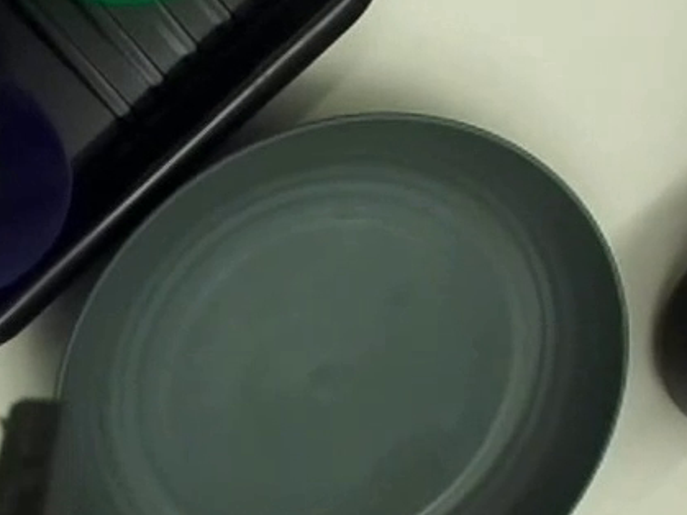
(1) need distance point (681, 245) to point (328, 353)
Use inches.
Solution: Roughly 6.7 inches in a straight line.
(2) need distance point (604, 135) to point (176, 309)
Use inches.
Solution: Roughly 7.8 inches in a straight line.
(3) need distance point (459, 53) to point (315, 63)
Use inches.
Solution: Roughly 2.4 inches in a straight line.
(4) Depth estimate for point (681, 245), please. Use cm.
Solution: I'd say 57.5 centimetres.
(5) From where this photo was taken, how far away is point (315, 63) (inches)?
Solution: I'd estimate 19.0 inches.
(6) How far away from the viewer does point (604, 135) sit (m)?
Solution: Its depth is about 0.540 metres.
